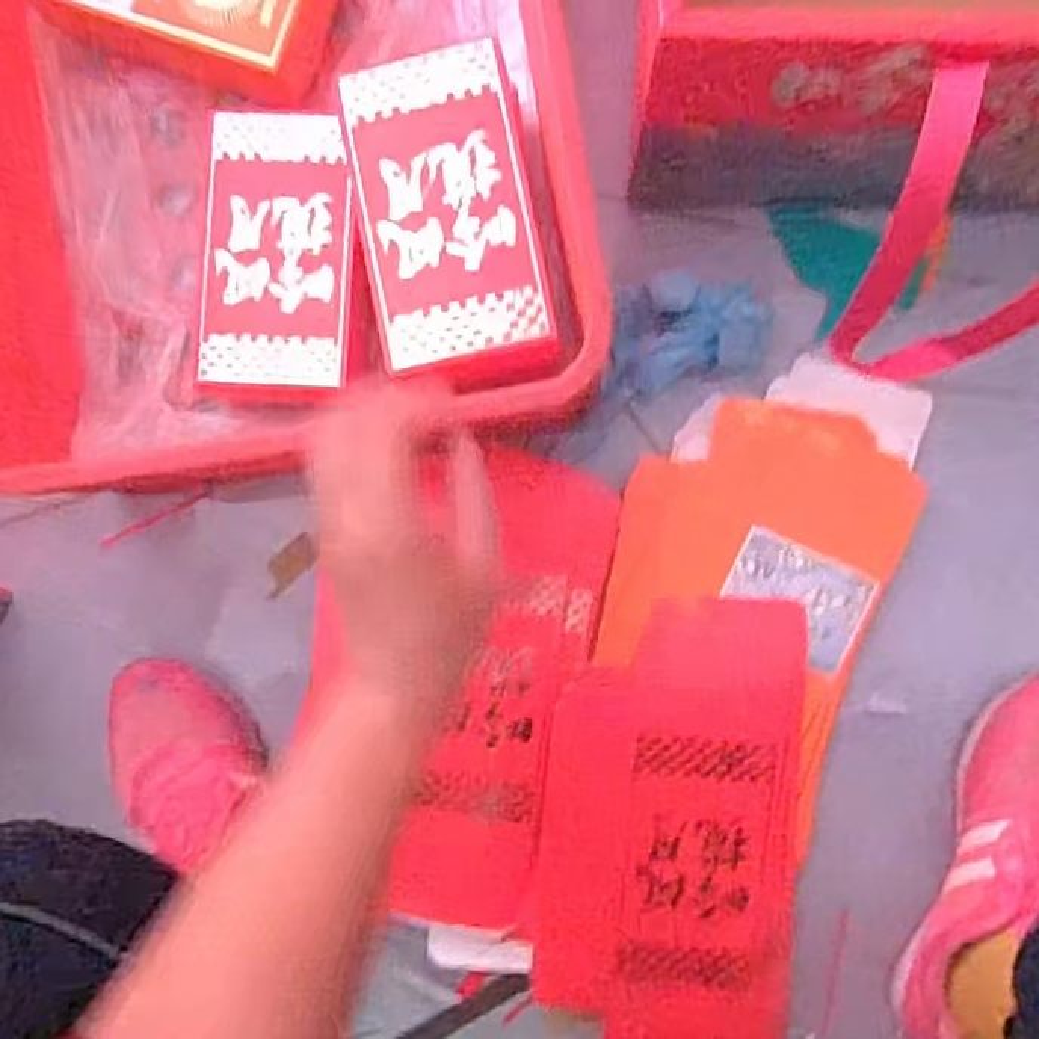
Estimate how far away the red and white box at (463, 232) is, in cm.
46.4
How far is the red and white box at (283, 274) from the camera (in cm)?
52.7
